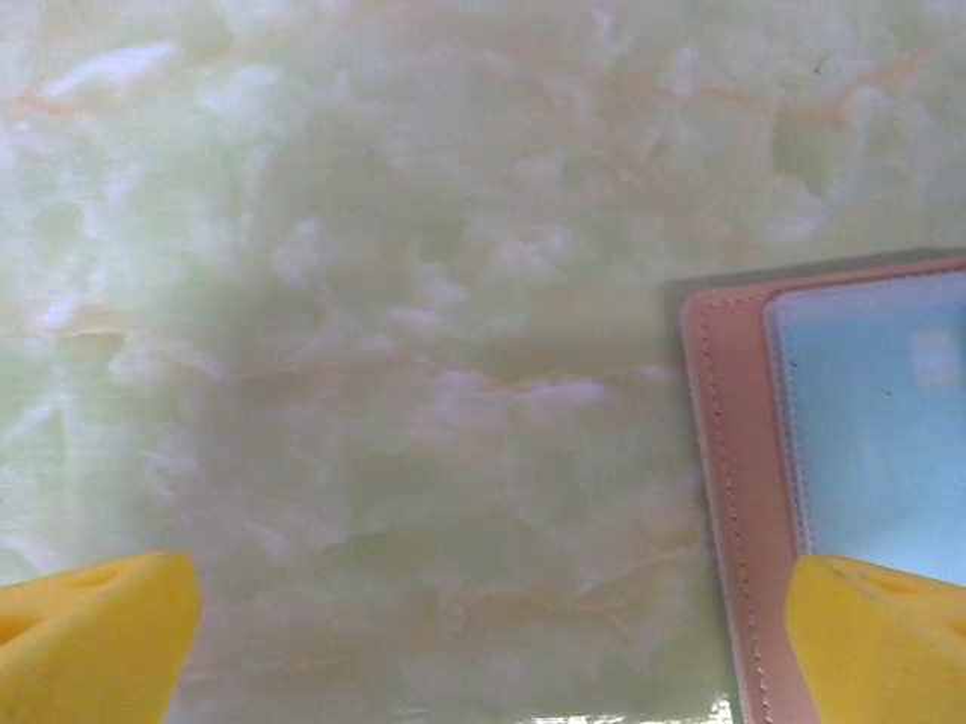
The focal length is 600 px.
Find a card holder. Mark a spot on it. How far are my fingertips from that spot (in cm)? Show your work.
Where the fingertips would meet: pixel (489, 546), depth ~ 9.5 cm
Card holder: pixel (773, 453), depth ~ 12.0 cm
Forward = object depth - fingertip depth = 12.0 - 9.5 = 2.5 cm
Right of the fingertips ~ 5.8 cm
Down from the fingertips ~ -1.1 cm
Straight-line distance = sqrt(forward**2 + right**2 + down**2) = sqrt(2.5**2 + 5.8**2 + (-1.1)**2) = 6.4 cm
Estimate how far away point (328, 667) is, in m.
0.119
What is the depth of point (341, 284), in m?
0.127
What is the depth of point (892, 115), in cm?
12.8
